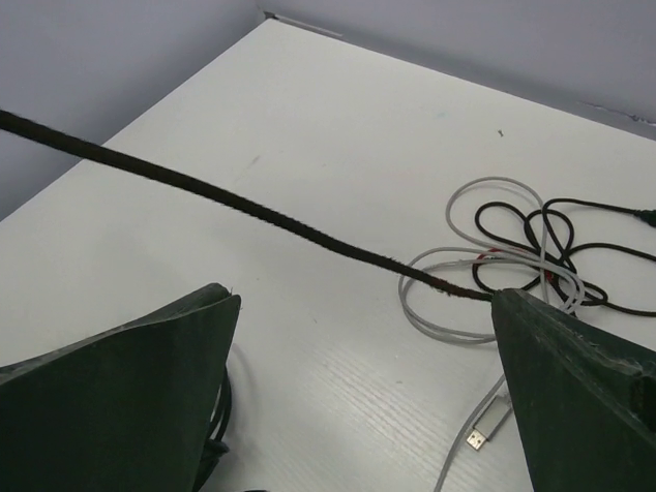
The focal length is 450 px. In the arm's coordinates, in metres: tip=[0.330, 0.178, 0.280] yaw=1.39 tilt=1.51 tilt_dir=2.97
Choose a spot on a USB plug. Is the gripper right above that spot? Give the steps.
USB plug: pixel (478, 439)
Spot straight below the gripper: (428, 456)
Error right in the image ≈ 0.043 m
Error up in the image ≈ 0.011 m
Image right, in the arm's axes = (cos(yaw), sin(yaw)) = (cos(1.39), sin(1.39)) = (0.180, 0.984)
Image up, in the arm's axes = (-sin(yaw), cos(yaw)) = (-0.984, 0.180)
Move = error right · image right + error up · image up = 0.043 · (0.180, 0.984) + 0.011 · (-0.984, 0.180) = (-0.003, 0.044) m
Target = tip + move = (0.330, 0.178) + (-0.003, 0.044) = (0.327, 0.222) m
Distance to move = √((-0.003)² + 0.044²) = 0.044 m
Lined up (within 0.02 m)? 0.044 ≥ 0.02, so no
